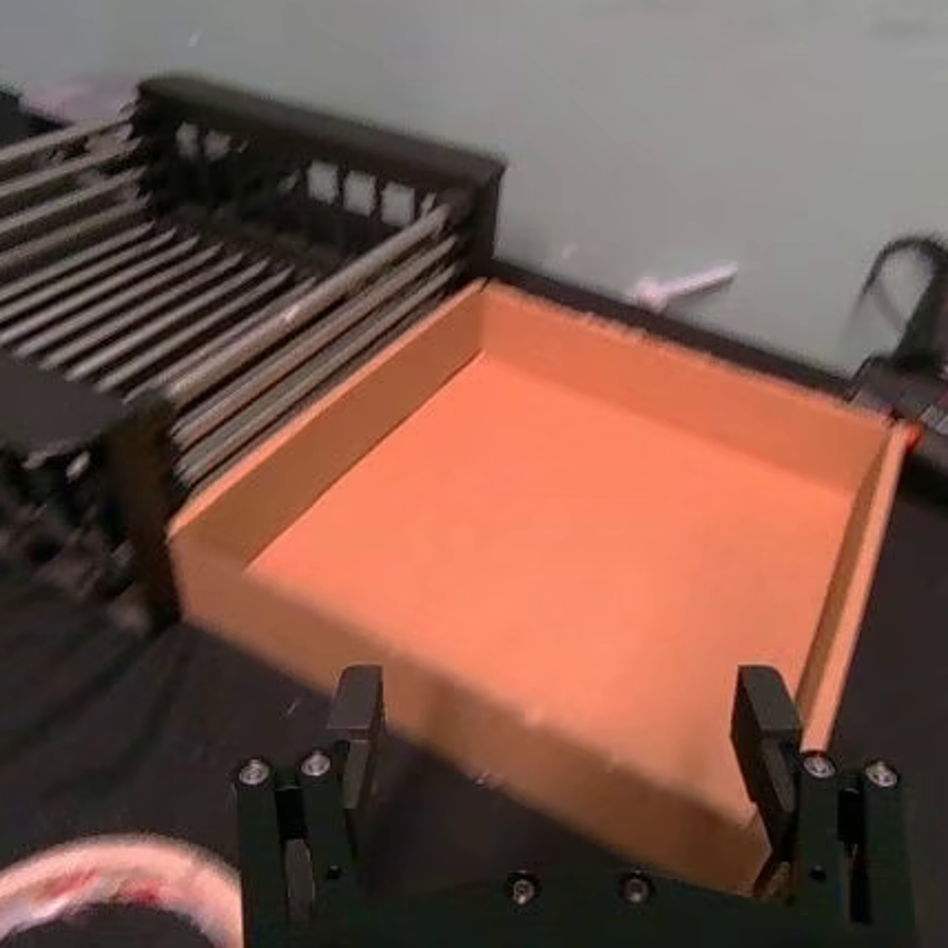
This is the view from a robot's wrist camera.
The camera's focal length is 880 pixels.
Input: How broad is the brown box? I need it in inches.
Output: 7.9 in
Input: Order the tape at pixel (105, 871) and the brown box by distance to the camera: which is closest?
Output: The tape
Input: What's the straight distance from the tape at pixel (105, 871) over to the brown box at pixel (561, 517)? I need it in inches.
Output: 7.5 in
